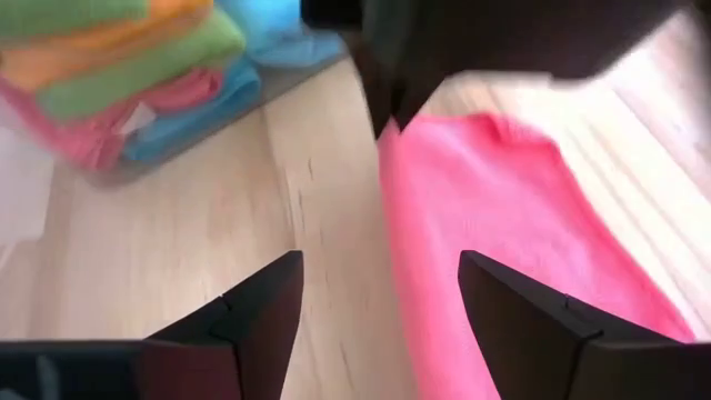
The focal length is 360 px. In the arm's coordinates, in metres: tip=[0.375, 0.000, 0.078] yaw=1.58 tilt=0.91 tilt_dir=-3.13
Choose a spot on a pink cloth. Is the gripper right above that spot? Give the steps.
Pink cloth: pixel (482, 195)
Going straight down, the gripper lands at: (374, 328)
Error right in the picture ≈ 0.064 m
Error up in the picture ≈ 0.071 m
Picture right, in the arm's axes = (cos(yaw), sin(yaw)) = (cos(1.58), sin(1.58)) = (-0.009, 1.000)
Picture up, in the arm's axes = (-sin(yaw), cos(yaw)) = (-1.000, -0.009)
Move = error right × picture right + error up × picture up = 0.064 × (-0.009, 1.000) + 0.071 × (-1.000, -0.009) = (-0.072, 0.063) m
Target = tip + move = (0.375, 0.000) + (-0.072, 0.063) = (0.303, 0.063) m
Distance to move = √((-0.072)² + 0.063²) = 0.096 m
Lined up (within 0.02 m)? 0.096 ≥ 0.02, so no
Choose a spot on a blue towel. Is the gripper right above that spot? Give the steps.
Blue towel: pixel (173, 131)
Going straight down, the gripper lands at: (374, 328)
Error right in the picture ≈ -0.120 m
Error up in the picture ≈ 0.110 m
Picture right, in the arm's axes = (cos(yaw), sin(yaw)) = (cos(1.58), sin(1.58)) = (-0.009, 1.000)
Picture up, in the arm's axes = (-sin(yaw), cos(yaw)) = (-1.000, -0.009)
Move = error right × picture right + error up × picture up = -0.120 × (-0.009, 1.000) + 0.110 × (-1.000, -0.009) = (-0.109, -0.121) m
Target = tip + move = (0.375, 0.000) + (-0.109, -0.121) = (0.266, -0.121) m
Distance to move = √((-0.109)² + (-0.121)²) = 0.163 m
Lined up (within 0.02 m)? 0.163 ≥ 0.02, so no
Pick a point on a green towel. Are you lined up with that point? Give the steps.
Green towel: pixel (80, 96)
Going straight down, the gripper lands at: (374, 328)
Error right in the picture ≈ -0.138 m
Error up in the picture ≈ 0.089 m
Picture right, in the arm's axes = (cos(yaw), sin(yaw)) = (cos(1.58), sin(1.58)) = (-0.009, 1.000)
Picture up, in the arm's axes = (-sin(yaw), cos(yaw)) = (-1.000, -0.009)
Move = error right × picture right + error up × picture up = -0.138 × (-0.009, 1.000) + 0.089 × (-1.000, -0.009) = (-0.088, -0.139) m
Target = tip + move = (0.375, 0.000) + (-0.088, -0.139) = (0.287, -0.139) m
Distance to move = √((-0.088)² + (-0.139)²) = 0.165 m
Lined up (within 0.02 m)? 0.165 ≥ 0.02, so no
